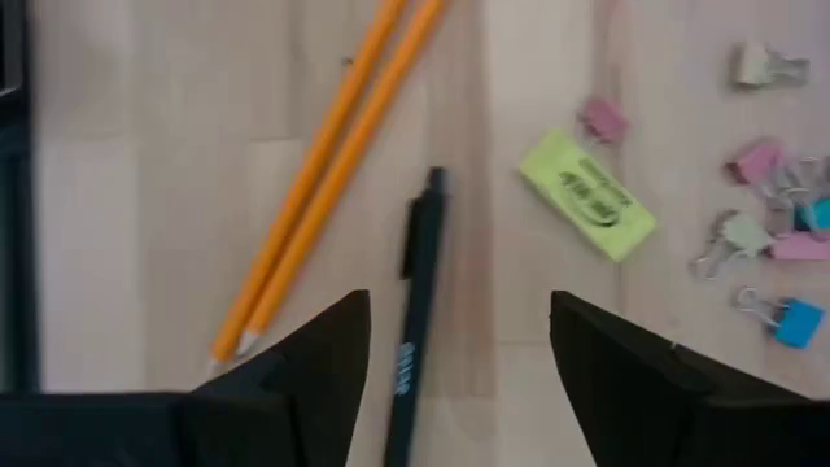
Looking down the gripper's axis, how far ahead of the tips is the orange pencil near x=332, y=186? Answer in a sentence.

Moving straight along its axis, the tool tip reaches the level of the orange pencil near x=332, y=186 after 5.9 cm.

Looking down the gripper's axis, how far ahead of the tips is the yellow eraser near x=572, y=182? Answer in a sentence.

Moving straight along its axis, the tool tip reaches the level of the yellow eraser near x=572, y=182 after 5.3 cm.

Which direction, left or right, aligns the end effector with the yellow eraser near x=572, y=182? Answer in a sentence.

Horizontally, the yellow eraser near x=572, y=182 is offset from the gripper to the right.

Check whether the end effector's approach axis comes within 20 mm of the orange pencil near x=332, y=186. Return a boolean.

false

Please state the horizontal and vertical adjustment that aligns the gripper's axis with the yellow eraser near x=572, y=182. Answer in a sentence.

In gripper coordinates, pointing the fingers straight at the yellow eraser near x=572, y=182 calls for a shift of 4.6 cm right and 2.1 cm up.

